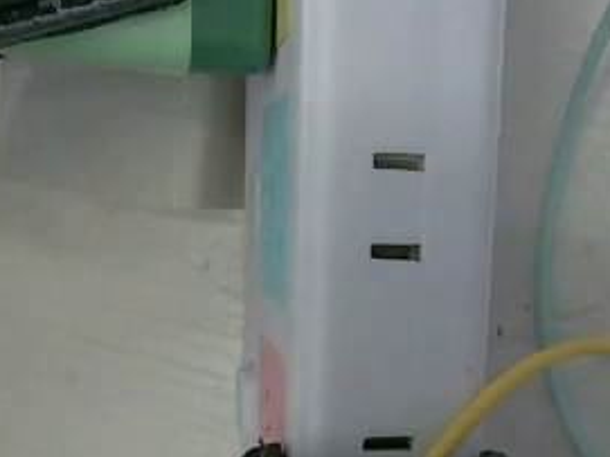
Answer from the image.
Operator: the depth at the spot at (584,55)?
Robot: About 18.7cm
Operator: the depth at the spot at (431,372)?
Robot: About 13.1cm
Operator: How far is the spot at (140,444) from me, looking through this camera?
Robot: About 23.4cm
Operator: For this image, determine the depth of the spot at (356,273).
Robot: About 12.9cm
